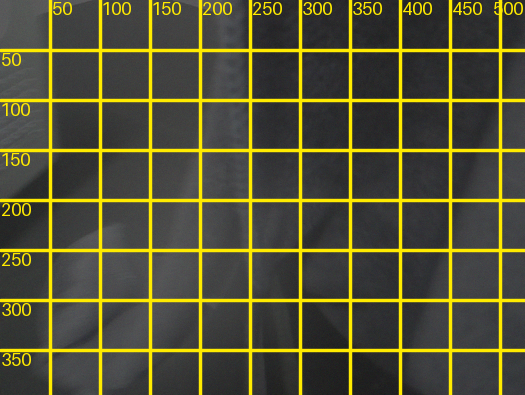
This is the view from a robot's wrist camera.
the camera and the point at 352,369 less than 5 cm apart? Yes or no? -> no
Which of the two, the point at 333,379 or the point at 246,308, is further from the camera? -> The point at 246,308 lies farther out.
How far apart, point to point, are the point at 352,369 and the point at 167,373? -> roughly 3.0 cm
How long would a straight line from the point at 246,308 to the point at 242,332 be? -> Close to 0.9 cm.
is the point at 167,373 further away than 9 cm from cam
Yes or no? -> no
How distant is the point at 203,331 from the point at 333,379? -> Approximately 2.8 cm.
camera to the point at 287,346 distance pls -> 7.7 cm, roughly.
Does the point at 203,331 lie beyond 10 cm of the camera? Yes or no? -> no
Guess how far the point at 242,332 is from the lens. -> The depth is 7.9 cm.
